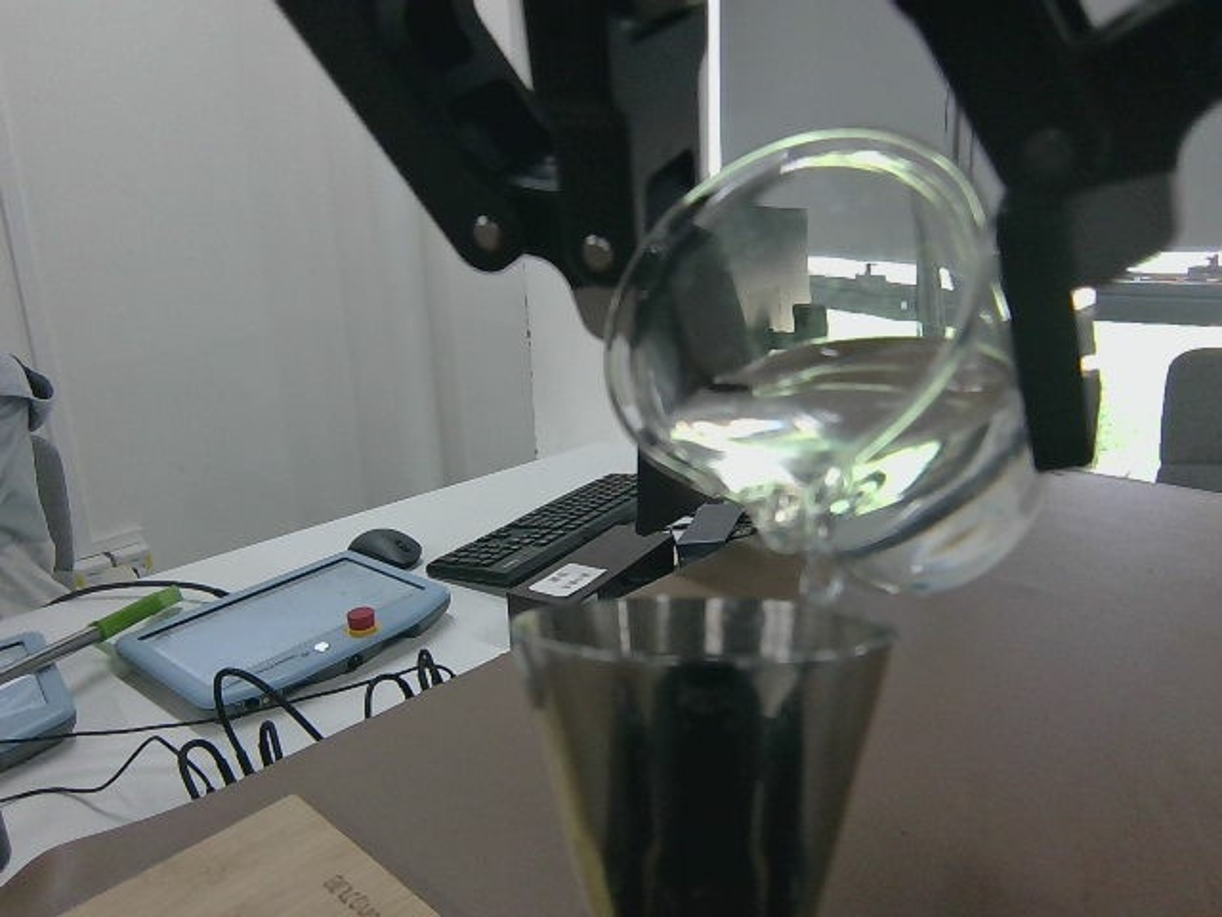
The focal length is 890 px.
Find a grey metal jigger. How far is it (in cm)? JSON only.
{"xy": [707, 765], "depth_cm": 10.9}
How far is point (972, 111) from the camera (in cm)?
10.9
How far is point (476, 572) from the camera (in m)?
1.108
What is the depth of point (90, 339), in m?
2.233
